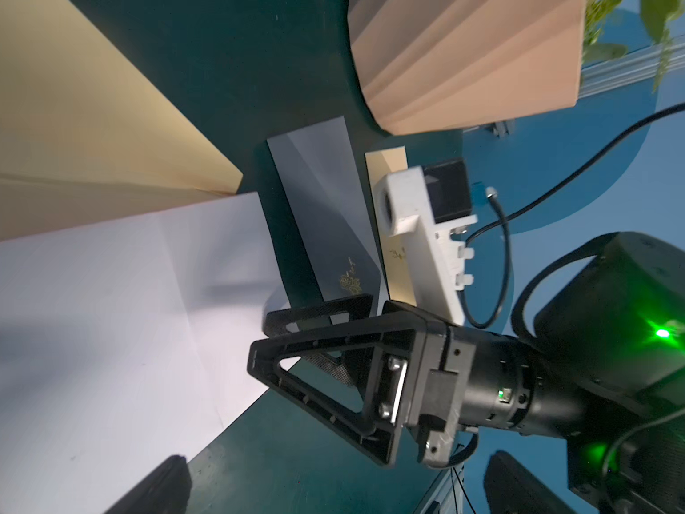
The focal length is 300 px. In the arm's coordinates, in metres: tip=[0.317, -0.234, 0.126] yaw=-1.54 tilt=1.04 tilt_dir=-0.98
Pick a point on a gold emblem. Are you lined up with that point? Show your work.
Gold emblem: at (350, 282)
Spot straight below the gripper: (166, 388)
Offset right in the image: about 0.141 m
Offset up in the image: about 0.053 m
Image right, in the arm's axes = (cos(yaw), sin(yaw)) = (cos(-1.54), sin(-1.54)) = (0.031, -1.000)
Image up, in the arm's axes = (-sin(yaw), cos(yaw)) = (1.000, 0.031)
Move = offset right * image right + offset up * image up = 0.141 * (0.031, -1.000) + 0.053 * (1.000, 0.031) = (0.057, -0.139) m
New position = tip + move = (0.317, -0.234) + (0.057, -0.139) = (0.374, -0.373) m
Distance to move = sqrt(0.057^2 + (-0.139)^2) = 0.150 m
Lined up (within 0.02 m)? 0.150 >= 0.02, so no
